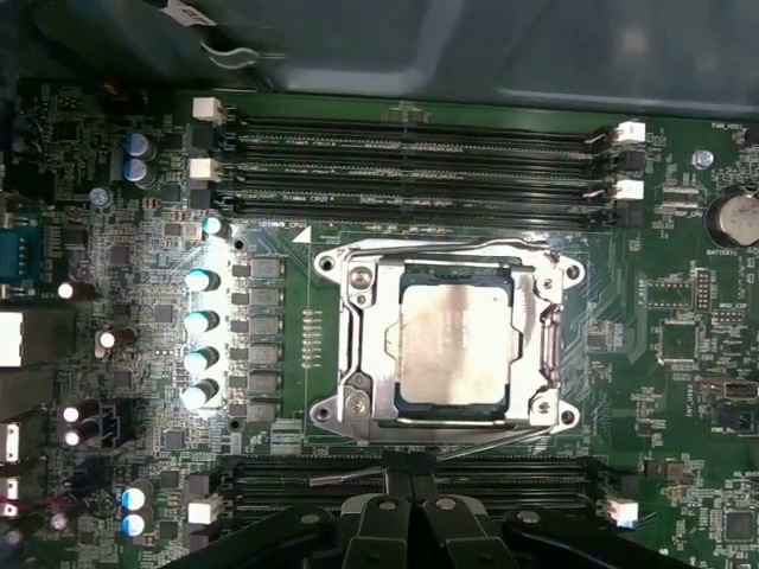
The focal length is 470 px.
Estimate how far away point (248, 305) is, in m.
0.175
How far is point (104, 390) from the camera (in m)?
0.172
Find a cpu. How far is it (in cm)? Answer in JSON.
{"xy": [455, 345], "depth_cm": 17.3}
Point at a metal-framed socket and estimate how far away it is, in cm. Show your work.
Pixel: (355, 355)
Opposite edges: (340, 339), (560, 343)
Size in pixels = √((560 - 340)² + (343 - 339)²) = 220 px
True size ≈ 8.4 cm
Distance from the camera = focal length · true size / size in pixels = 470 · 8.4 / 220 = 17.9 cm
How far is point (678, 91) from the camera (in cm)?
17.1
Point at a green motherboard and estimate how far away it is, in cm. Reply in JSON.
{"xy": [286, 345], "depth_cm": 17.7}
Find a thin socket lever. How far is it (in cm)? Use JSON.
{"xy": [483, 447], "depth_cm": 18.1}
